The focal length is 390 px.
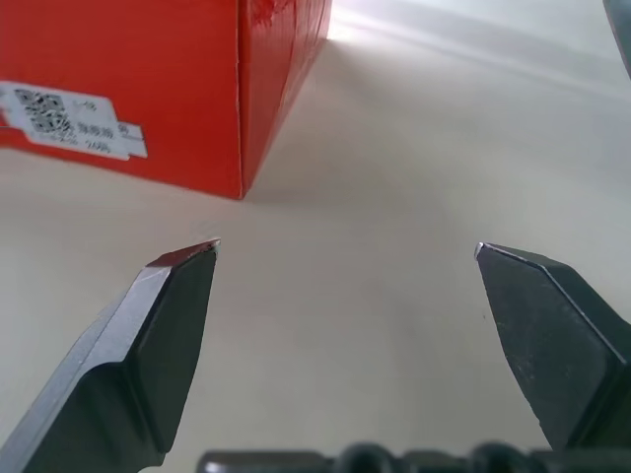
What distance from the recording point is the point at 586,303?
0.223 ft

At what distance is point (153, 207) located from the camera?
154mm

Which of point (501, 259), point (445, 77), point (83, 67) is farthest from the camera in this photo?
point (445, 77)

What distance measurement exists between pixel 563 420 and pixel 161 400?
7.2cm

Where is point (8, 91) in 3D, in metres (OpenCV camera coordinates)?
(-0.111, -0.053, 0.138)

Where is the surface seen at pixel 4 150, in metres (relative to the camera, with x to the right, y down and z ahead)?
(-0.131, -0.037, 0.161)

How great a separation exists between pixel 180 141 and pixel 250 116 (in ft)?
0.09

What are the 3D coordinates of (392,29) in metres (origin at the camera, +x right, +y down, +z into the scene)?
(0.060, -0.163, 0.300)

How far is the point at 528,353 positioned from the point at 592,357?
17 millimetres

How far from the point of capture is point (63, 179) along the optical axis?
0.16 metres

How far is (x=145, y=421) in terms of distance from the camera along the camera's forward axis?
0.07 meters

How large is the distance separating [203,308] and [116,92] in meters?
0.09

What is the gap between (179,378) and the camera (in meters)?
0.08

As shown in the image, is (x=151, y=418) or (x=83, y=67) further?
(x=83, y=67)

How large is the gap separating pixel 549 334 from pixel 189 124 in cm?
12.3

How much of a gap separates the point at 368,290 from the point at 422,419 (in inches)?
1.79

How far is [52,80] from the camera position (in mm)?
132

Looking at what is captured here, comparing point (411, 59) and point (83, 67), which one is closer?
point (83, 67)

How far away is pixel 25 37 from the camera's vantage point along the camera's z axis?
4.83 inches

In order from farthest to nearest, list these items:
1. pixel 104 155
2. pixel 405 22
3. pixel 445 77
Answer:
pixel 405 22 → pixel 445 77 → pixel 104 155

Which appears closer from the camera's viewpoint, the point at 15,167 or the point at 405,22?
the point at 15,167

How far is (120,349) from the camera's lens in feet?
0.20

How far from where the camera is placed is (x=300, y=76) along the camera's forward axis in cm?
21.1
